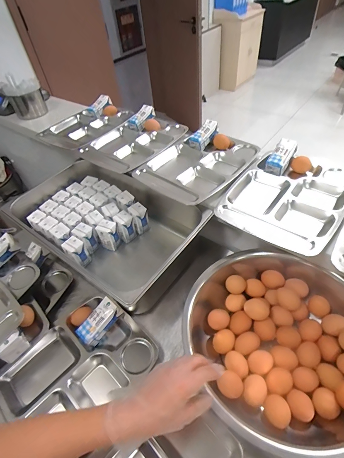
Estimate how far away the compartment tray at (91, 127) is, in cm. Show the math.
Edges: (38, 136), (132, 113)
True size ≈ 37.7 cm
Size in pixels = √((132 - 38)² + (136 - 113)²) = 97 px
Focal length ≈ 260 px
Depth = focal length · true size / size in pixels = 260 · 37.7 / 97 = 101.1 cm
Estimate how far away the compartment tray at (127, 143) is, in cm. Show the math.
Edges: (80, 156), (188, 129)
True size ≈ 38.4 cm
Size in pixels = √((188 - 80)² + (156 - 129)²) = 111 px
Depth = focal length · true size / size in pixels = 260 · 38.4 / 111 = 89.9 cm
